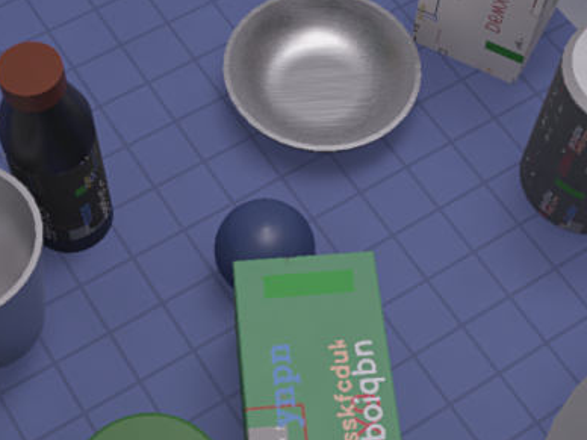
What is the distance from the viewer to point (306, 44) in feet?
2.280

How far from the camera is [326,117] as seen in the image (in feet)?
2.204

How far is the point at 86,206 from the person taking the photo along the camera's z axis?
0.594 meters

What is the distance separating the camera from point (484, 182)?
659 mm

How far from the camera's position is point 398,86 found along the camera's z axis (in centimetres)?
67.3

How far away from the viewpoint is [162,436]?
444 millimetres

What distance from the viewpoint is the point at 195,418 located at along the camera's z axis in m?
0.586

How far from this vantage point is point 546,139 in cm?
60.2
